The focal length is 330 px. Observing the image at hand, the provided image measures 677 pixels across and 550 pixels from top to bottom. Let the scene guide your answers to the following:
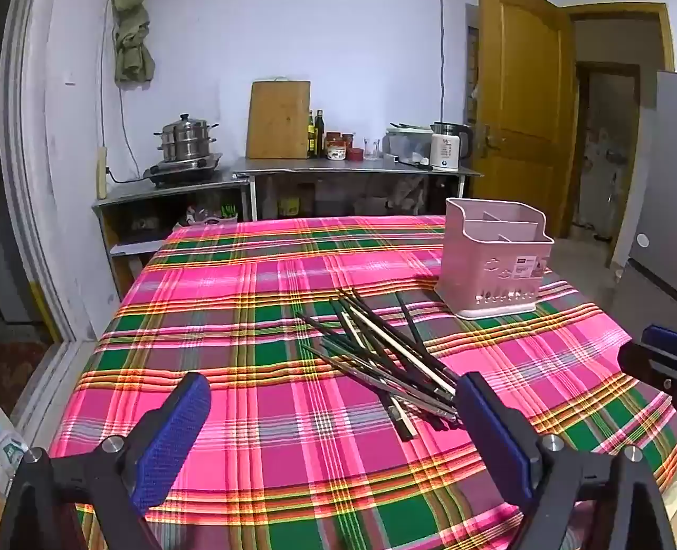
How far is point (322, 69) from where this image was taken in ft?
5.030

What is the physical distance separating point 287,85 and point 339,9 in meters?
0.579

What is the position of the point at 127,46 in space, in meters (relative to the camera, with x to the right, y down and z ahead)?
(-1.077, -1.191, 1.090)

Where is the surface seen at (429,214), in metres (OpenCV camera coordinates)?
(0.546, -0.366, 1.869)

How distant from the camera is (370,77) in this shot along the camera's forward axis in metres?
1.597

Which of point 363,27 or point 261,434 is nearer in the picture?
point 261,434

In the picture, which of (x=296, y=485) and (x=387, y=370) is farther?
(x=387, y=370)

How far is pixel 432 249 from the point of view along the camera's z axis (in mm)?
608

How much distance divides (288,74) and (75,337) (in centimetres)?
168.1

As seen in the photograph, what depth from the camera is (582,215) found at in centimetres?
292.4

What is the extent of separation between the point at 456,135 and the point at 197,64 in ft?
4.631

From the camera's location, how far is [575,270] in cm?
222.4

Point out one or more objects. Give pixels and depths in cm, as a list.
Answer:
- wooden door (519,89): 139.7 cm
- steel counter (355,171): 137.2 cm
- table (245,316): 40.0 cm
- pink divided utensil holder (495,258): 37.4 cm

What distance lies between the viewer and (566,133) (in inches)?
62.59

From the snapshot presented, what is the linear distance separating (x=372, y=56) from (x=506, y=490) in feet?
6.484

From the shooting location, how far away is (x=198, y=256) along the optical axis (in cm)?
56.2

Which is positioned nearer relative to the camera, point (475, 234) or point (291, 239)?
point (475, 234)

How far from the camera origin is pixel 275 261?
1.803ft
